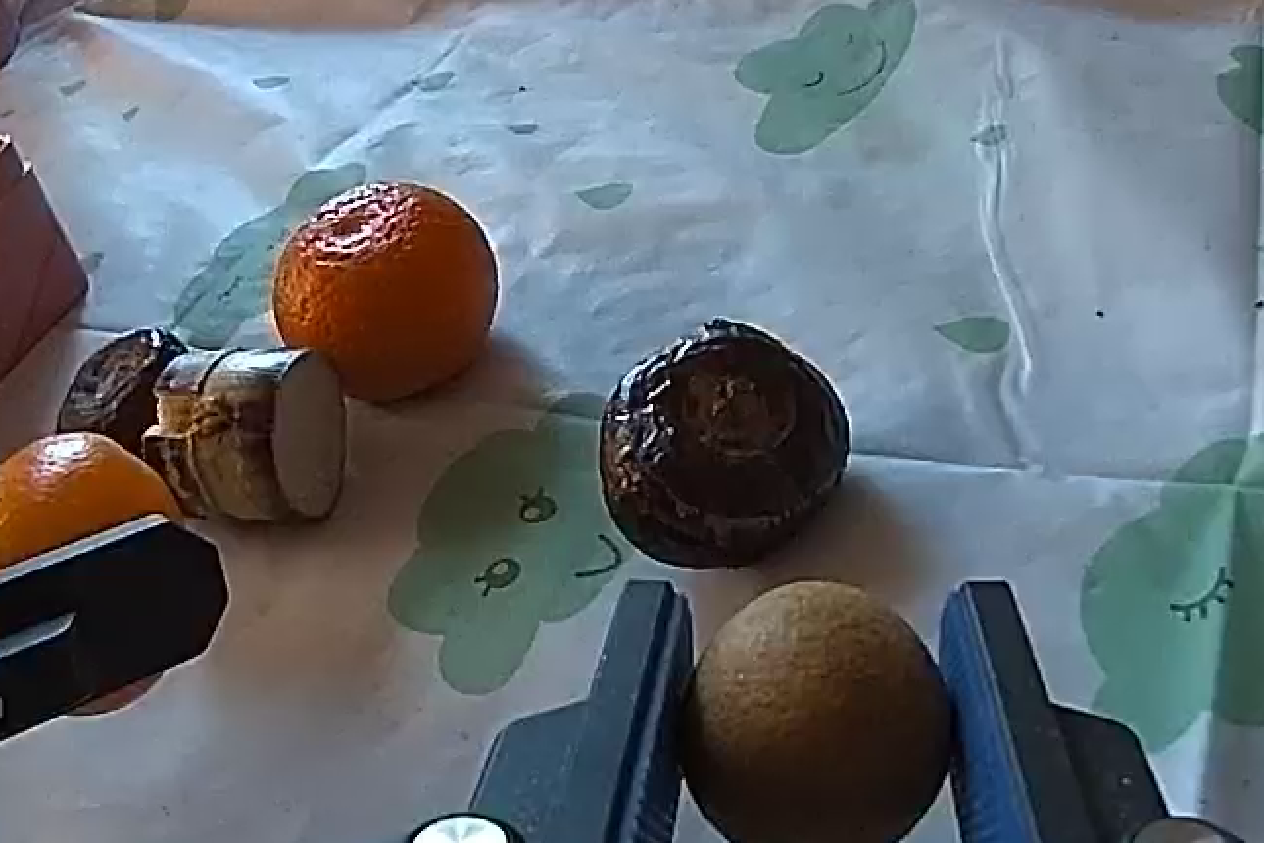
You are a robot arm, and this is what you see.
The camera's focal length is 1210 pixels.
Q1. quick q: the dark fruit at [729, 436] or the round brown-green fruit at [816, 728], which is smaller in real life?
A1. the round brown-green fruit

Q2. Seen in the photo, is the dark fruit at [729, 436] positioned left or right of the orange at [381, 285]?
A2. right

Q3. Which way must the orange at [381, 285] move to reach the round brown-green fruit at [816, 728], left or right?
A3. right

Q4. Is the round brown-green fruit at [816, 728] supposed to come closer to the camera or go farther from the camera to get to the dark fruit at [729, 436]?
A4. farther

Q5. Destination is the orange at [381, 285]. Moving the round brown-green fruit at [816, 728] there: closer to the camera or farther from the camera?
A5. farther

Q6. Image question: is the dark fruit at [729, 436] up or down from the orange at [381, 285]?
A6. down

